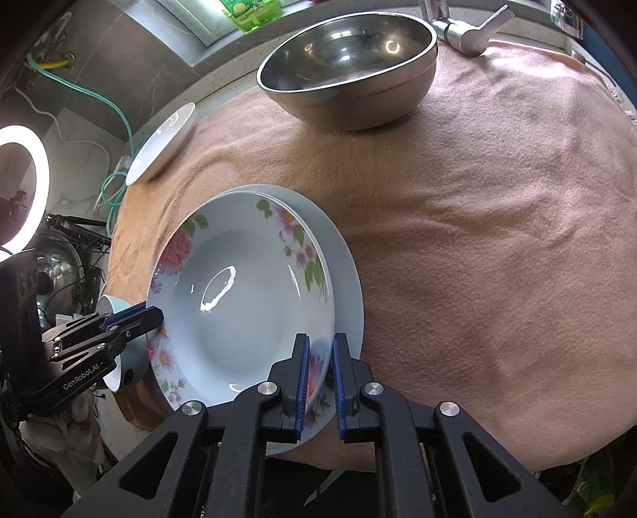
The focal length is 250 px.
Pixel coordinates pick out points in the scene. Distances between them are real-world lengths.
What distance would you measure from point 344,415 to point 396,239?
115 millimetres

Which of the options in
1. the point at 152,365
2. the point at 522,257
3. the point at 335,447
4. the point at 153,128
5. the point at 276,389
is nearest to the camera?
the point at 276,389

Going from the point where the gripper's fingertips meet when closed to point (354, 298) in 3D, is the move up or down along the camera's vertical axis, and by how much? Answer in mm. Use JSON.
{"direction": "up", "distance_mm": 25}

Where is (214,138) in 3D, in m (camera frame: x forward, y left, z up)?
(0.262, 0.137, 0.180)

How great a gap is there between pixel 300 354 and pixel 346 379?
2.4cm

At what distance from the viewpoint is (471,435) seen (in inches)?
2.04

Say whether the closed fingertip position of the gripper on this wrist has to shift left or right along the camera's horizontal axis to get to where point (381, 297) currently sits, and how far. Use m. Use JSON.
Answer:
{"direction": "right", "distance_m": 0.037}

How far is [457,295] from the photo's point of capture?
0.430ft

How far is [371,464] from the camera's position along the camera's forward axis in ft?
0.42

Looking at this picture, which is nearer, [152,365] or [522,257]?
[522,257]

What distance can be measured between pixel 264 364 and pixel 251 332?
25 mm

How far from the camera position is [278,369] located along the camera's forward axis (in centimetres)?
9.1

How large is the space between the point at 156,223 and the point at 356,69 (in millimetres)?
295

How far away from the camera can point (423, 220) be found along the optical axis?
148mm

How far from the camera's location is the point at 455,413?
2.43 inches

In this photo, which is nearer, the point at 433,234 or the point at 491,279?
the point at 491,279

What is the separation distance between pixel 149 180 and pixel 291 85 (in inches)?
11.42

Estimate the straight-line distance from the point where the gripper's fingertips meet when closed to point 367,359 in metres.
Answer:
0.04

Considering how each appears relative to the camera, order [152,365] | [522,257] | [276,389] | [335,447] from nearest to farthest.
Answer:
1. [276,389]
2. [522,257]
3. [335,447]
4. [152,365]

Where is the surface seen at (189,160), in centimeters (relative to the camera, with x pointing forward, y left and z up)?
(27.3, 17.6, 15.8)

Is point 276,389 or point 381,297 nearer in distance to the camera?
point 276,389

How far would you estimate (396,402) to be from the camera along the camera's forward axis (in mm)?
70

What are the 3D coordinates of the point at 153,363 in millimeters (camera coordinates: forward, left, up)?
(166, 142, -74)

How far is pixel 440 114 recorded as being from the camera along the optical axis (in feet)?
0.51

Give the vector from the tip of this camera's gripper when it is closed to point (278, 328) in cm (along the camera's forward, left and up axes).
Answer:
(3.1, 2.8, 0.3)

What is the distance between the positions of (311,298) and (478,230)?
11.5 centimetres

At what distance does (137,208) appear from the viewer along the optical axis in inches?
12.34
